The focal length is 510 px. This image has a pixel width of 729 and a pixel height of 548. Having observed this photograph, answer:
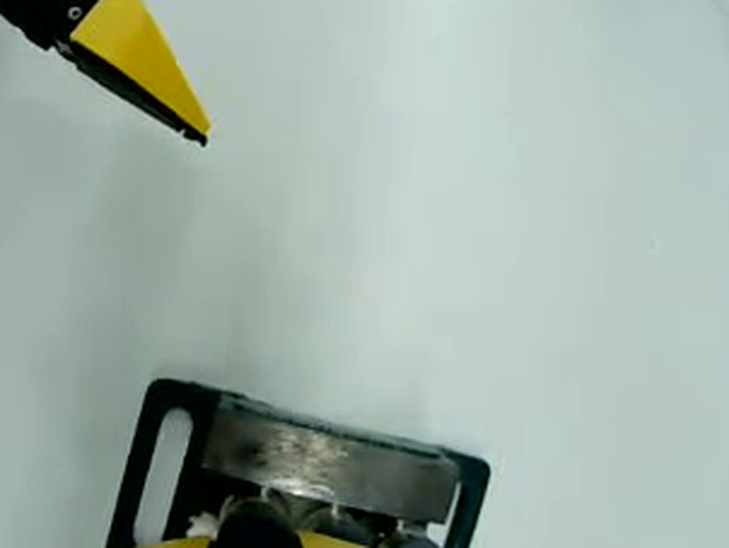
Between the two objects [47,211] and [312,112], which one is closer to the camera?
[47,211]

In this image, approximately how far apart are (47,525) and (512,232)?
23.0 centimetres

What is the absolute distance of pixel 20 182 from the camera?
7.16 inches

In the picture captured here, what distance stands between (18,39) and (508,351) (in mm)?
277

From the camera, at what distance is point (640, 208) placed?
0.243 meters

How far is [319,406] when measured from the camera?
18.7 centimetres

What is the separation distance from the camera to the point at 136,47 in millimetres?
110

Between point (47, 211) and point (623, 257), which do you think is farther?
point (623, 257)

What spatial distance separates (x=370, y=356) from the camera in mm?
196

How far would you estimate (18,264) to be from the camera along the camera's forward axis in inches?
6.85

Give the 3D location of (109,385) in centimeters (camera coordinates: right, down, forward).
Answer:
(-9.5, 4.2, 17.2)

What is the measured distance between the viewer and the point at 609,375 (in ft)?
0.714

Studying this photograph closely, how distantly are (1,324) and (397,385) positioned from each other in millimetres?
162

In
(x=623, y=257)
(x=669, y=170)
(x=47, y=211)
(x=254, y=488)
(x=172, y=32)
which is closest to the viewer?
(x=254, y=488)

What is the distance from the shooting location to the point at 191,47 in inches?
8.36

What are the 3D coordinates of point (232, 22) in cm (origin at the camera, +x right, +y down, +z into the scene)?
(-5.7, -12.2, 22.0)

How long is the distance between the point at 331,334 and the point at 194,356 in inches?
2.08

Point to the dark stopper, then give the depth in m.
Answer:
[257,532], 0.114 m
